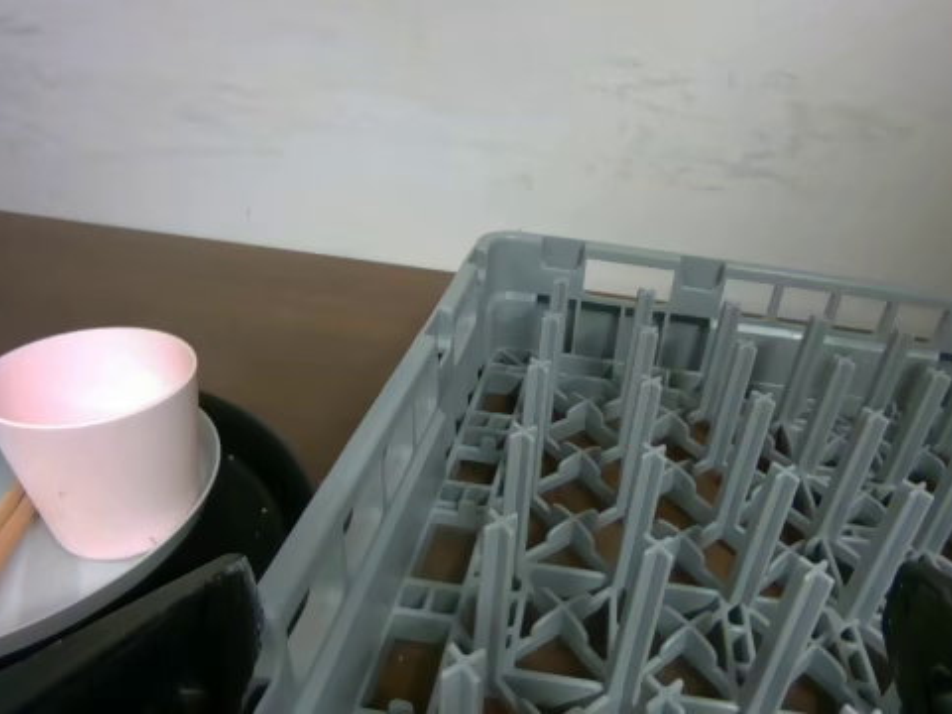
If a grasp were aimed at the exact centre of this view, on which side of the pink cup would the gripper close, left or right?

Right

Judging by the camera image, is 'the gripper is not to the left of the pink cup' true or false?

True

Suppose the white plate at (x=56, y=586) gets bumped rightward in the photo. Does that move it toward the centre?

Yes

